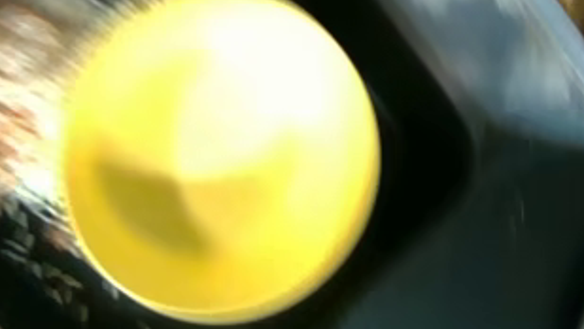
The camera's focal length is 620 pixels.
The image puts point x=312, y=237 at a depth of twenty-four centimetres.
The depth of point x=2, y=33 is twenty-two centimetres.
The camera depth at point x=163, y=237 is twenty-five centimetres.
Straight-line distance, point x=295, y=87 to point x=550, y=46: nine centimetres.
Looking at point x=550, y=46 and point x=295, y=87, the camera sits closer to point x=550, y=46.
